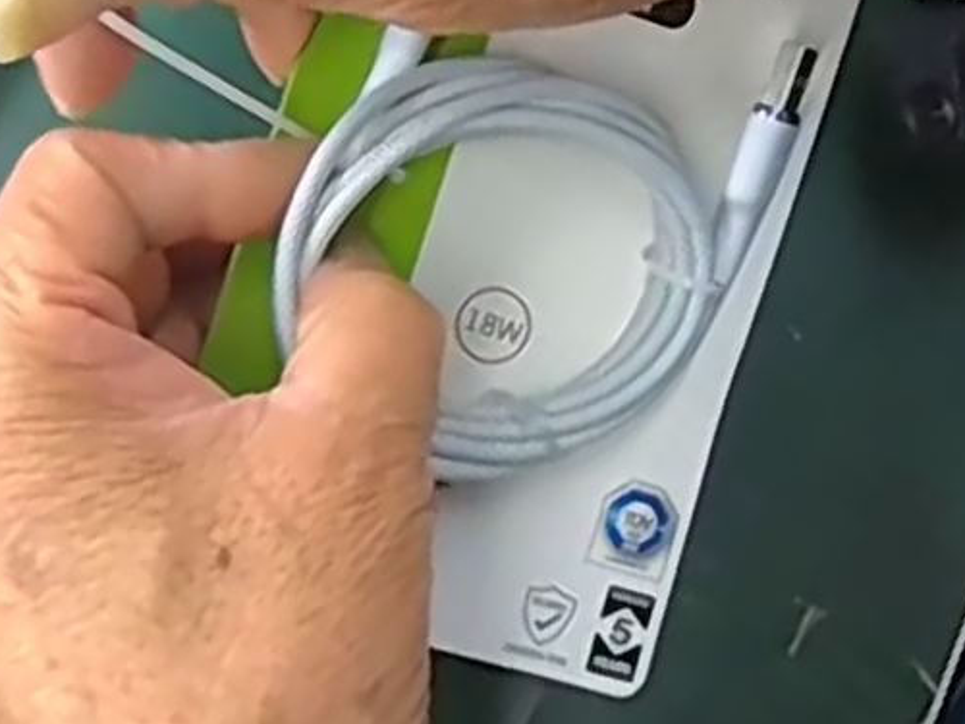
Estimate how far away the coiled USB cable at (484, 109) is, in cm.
24.3
